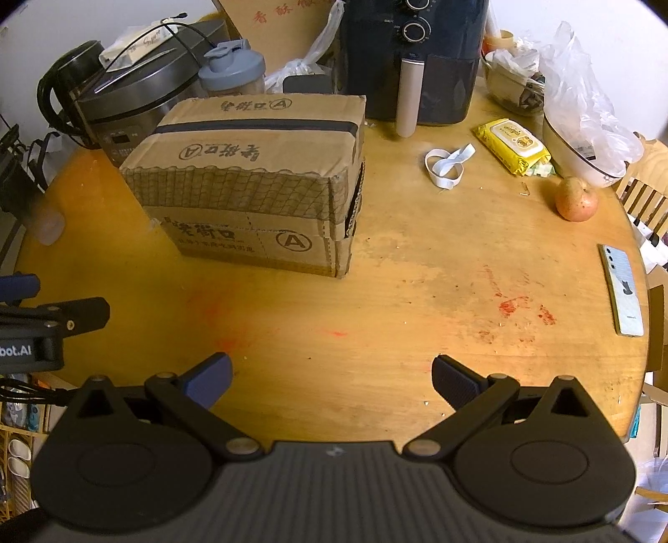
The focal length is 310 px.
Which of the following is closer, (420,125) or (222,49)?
(222,49)

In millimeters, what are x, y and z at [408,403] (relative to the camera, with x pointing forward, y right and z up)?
(304, 76, -131)

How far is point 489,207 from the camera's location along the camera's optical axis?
1.415 ft

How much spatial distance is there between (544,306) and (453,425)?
0.387m

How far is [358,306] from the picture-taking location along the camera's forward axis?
357 millimetres

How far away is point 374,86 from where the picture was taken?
0.465 meters

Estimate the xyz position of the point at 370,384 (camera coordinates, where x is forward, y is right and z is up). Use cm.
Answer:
(31.6, 3.5, -11.1)

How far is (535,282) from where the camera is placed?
0.370 meters

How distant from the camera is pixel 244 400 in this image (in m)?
0.307

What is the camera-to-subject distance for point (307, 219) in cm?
28.4

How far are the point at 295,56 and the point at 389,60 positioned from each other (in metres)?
0.281

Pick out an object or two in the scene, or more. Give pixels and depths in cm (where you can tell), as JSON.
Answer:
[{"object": "white band", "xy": [448, 165]}, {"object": "apple", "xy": [576, 199], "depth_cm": 37.2}, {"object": "yellow wipes pack", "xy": [512, 144], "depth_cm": 45.2}, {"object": "phone", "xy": [623, 290]}]

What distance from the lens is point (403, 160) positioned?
1.562ft

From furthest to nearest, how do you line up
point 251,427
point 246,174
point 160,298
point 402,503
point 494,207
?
point 494,207, point 160,298, point 251,427, point 246,174, point 402,503

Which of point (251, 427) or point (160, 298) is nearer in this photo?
point (251, 427)

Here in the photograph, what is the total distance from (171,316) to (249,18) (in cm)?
66.5

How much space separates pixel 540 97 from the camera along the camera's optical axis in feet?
1.534

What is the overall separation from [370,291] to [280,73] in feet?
1.361
